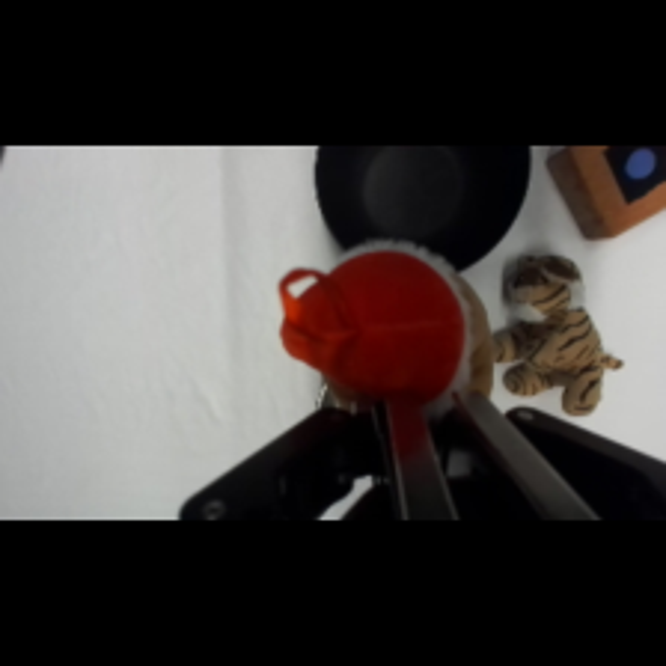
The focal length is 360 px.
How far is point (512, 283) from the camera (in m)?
0.337
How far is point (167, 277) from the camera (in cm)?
39.8
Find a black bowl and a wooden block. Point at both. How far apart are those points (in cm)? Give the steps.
Black bowl: pixel (456, 203), depth ≈ 35.4 cm
Wooden block: pixel (599, 185), depth ≈ 31.0 cm
Gap in the image plane ≈ 10.8 cm
Depth gap = 35.4 − 31.0 = 4.4 cm
Straight-line distance = √(gap in the image plane² + depth gap²) = √(10.8² + 4.4²) = 11.7 cm
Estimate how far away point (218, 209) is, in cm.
38.0
